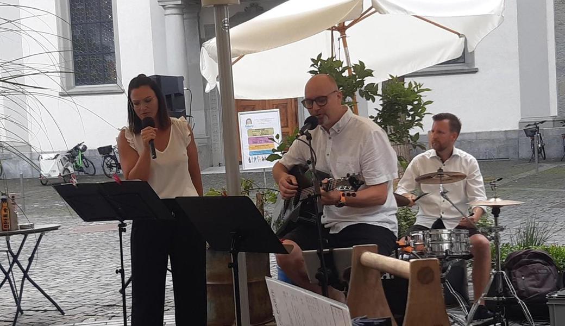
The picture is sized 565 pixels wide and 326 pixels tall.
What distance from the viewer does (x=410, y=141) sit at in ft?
27.2

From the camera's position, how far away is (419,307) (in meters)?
2.47

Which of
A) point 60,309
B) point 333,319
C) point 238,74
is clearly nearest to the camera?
point 333,319

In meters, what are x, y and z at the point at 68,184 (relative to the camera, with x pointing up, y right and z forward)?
(-0.13, -1.25, 4.84)

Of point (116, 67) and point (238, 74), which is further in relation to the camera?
point (116, 67)

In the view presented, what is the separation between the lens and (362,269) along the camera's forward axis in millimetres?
2980

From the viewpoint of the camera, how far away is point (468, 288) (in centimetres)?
698

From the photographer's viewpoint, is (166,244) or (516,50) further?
(516,50)

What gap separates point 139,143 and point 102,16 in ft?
65.8

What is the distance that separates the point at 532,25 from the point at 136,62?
10695mm

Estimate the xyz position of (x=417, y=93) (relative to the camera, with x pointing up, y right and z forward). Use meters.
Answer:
(0.68, 1.31, 8.05)

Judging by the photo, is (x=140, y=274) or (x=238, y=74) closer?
(x=140, y=274)

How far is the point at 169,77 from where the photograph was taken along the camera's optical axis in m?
7.69

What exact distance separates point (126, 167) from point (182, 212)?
515mm

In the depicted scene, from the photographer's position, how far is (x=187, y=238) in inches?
194

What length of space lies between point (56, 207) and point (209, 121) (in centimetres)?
786

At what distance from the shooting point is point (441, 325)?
250 cm

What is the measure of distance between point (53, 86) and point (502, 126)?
12668 millimetres

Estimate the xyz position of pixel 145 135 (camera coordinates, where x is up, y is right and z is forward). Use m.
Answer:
(0.16, -0.81, 4.87)

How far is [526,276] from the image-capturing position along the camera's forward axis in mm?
6195

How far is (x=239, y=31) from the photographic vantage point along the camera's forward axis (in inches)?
293

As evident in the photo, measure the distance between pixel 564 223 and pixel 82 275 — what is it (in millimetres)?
5819

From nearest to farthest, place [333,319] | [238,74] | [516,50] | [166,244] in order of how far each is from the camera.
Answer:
[333,319], [166,244], [238,74], [516,50]
